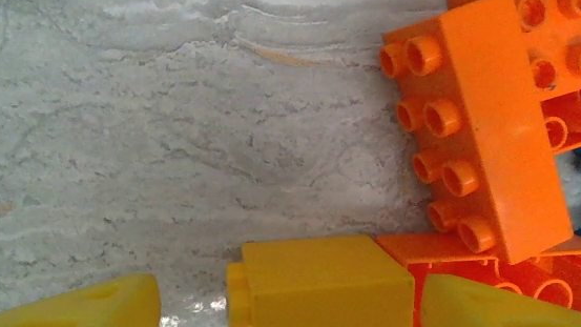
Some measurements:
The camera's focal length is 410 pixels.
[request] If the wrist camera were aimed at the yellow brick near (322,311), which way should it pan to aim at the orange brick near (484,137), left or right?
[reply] right
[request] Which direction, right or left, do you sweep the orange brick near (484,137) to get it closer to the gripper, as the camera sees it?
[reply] left
